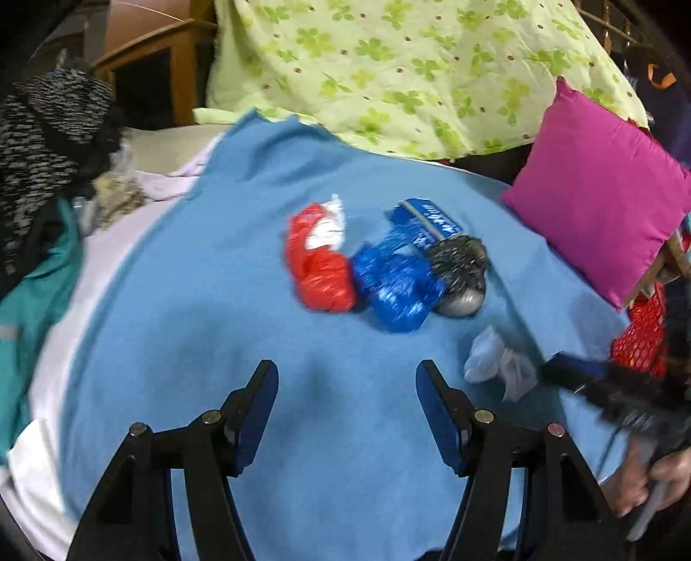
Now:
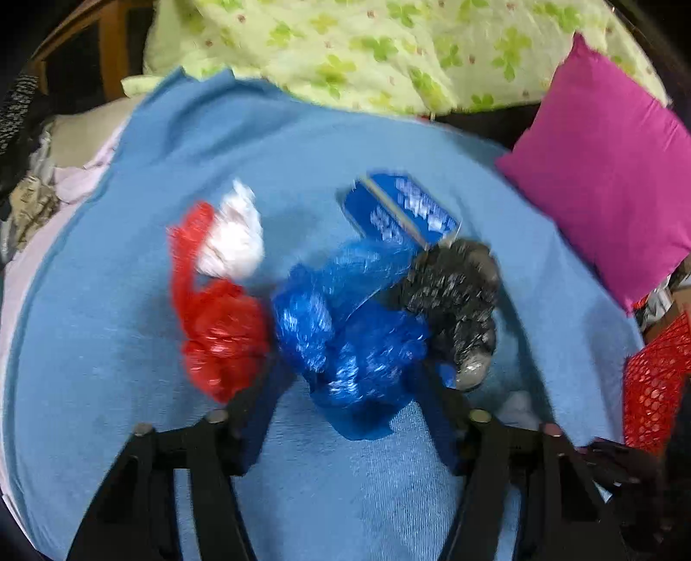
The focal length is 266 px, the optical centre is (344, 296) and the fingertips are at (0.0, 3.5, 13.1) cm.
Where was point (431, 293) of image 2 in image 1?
[443, 255]
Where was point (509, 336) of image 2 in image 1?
[500, 298]
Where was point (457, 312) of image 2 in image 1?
[459, 265]
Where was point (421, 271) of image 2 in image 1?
[438, 247]
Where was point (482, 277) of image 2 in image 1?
[474, 252]
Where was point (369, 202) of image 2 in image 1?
[406, 215]
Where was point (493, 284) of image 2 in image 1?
[483, 260]
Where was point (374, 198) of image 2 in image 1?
[409, 213]
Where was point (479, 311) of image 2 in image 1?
[472, 268]
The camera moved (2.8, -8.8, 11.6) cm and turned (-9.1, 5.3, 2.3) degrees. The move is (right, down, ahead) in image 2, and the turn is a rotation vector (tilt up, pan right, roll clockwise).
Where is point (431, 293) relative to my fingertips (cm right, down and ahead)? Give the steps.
In image 1: (443, 255)
Lens distortion: small
Without the rotation = (443, 255) rotated by (9.1, -5.3, -2.3) degrees = (416, 209)
Shift in y = 209 - 293 = -84 px
Pixels from centre = 209 - 296 = -87 px
Depth = (focal length * move down - pixels from centre * move ahead) / shift = (266 * (-8.8) - (-87) * 11.6) / (-84) = (-2340.8 - (-1009.2)) / (-84) = -1331.6 / (-84) = 15.9 cm
Right of the camera = (x - centre x) * depth / focal length = (431 - 344) * 15.9 / 266 = 5.2 cm
Down from the camera = (y - centre y) * depth / focal length = (293 - 296) * 15.9 / 266 = -0.2 cm
Offset = (right, down, depth) - fingertips = (5.2, -0.2, 15.9) - (0.0, 3.5, 13.1) = (5.2, -3.7, 2.8) cm
Would closing now pinch that exact spot? no
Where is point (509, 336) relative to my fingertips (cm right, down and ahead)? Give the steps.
In image 1: (500, 298)
Lens distortion: too large to triangulate
Estimated depth: about 18.8 cm
Right of the camera: about 13.7 cm
Down from the camera: about 3.3 cm
Offset = (right, down, depth) - fingertips = (13.7, 3.3, 18.8) - (0.0, 3.5, 13.1) = (13.7, -0.2, 5.7) cm
Would closing now pinch that exact spot? no
